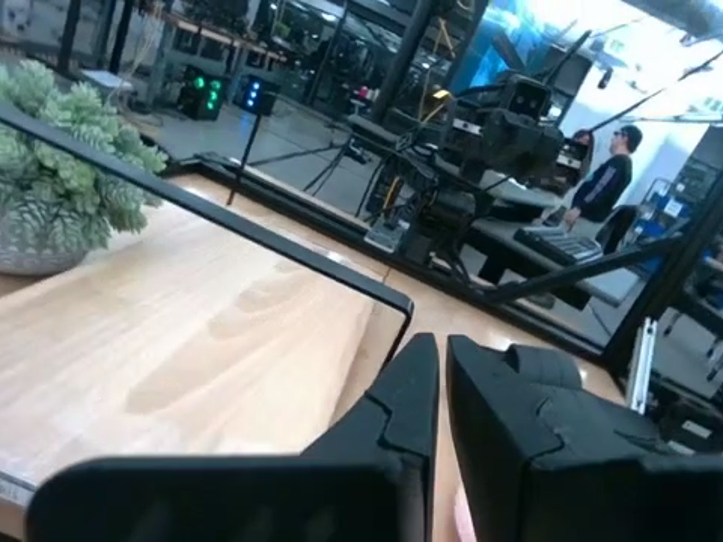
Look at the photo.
(1) Given 2.2 m, is pixel (517, 243) nearer the camera than that? (yes/no)
Solution: yes
(2) Estimate depth: pixel (20, 438). [metres]
Solution: ~0.216 m
(3) How far off is pixel (517, 243) from pixel (20, 438)? [metres]
Solution: ~1.025 m
(4) Which has the larger distance to the camera, pixel (458, 300) or pixel (607, 57)?
Solution: pixel (607, 57)
(5) From this vantage point, how far off is pixel (467, 366)? [metres]
Solution: ~0.088 m
